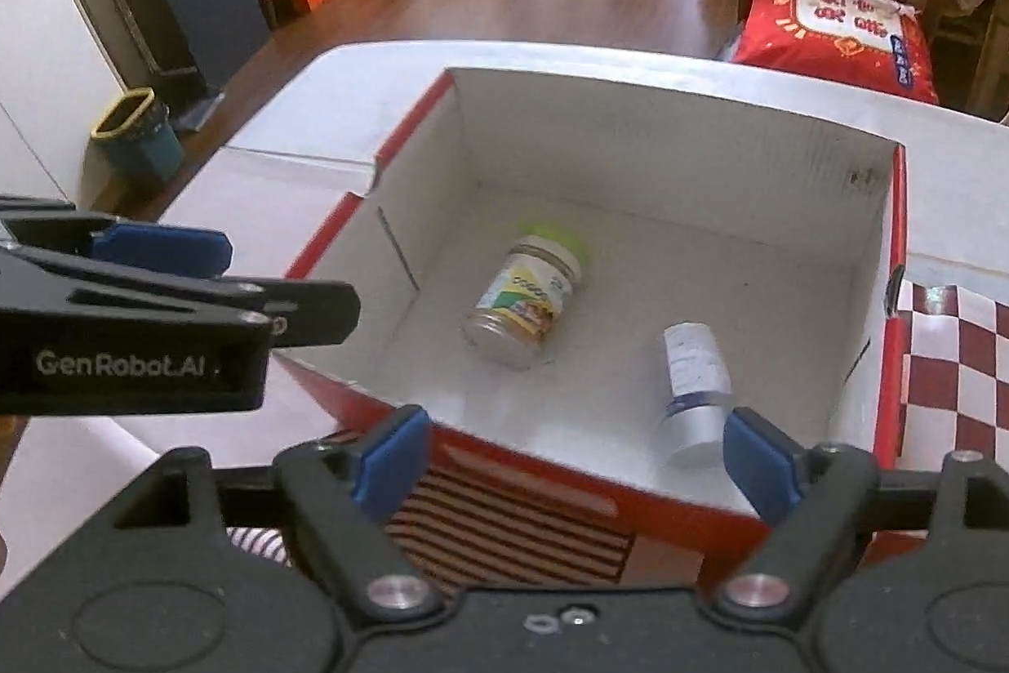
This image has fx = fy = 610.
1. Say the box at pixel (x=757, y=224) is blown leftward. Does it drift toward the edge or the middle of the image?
the middle
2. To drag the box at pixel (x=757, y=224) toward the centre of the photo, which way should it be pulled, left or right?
left
